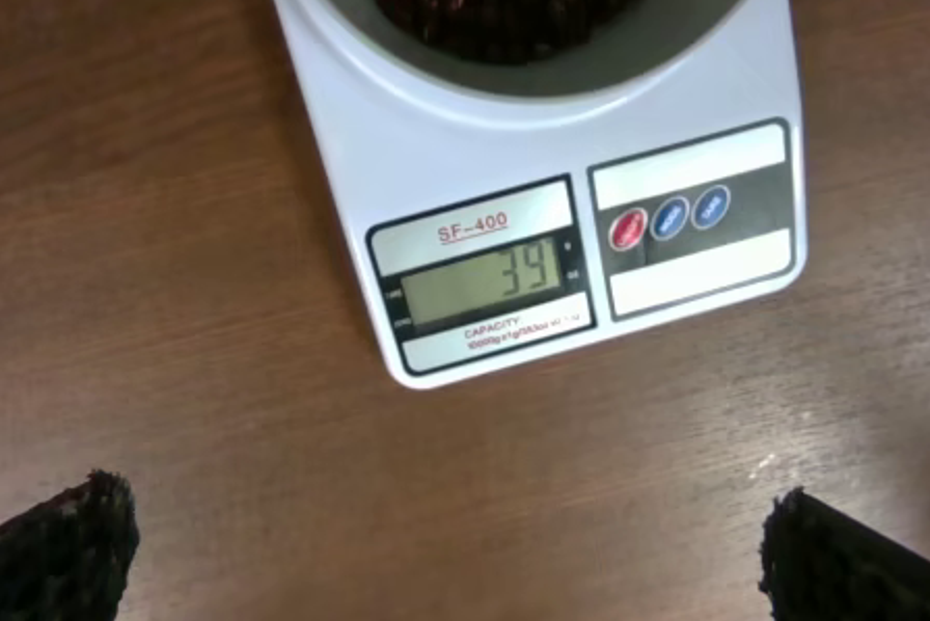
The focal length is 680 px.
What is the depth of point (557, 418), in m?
0.260
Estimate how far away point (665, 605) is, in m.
0.286
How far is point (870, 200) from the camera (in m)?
0.251
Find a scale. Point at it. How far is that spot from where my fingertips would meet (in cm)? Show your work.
Where the fingertips would meet: pixel (456, 524), depth ≈ 9.5 cm
Scale: pixel (569, 192), depth ≈ 21.8 cm
Forward = object depth − fingertip depth = 21.8 − 9.5 = 12.3 cm
Right of the fingertips ≈ 3.5 cm
Down from the fingertips ≈ -6.4 cm
Total distance = √(forward² + right² + down²) = √(12.3² + 3.5² + (-6.4)²) = 14.3 cm
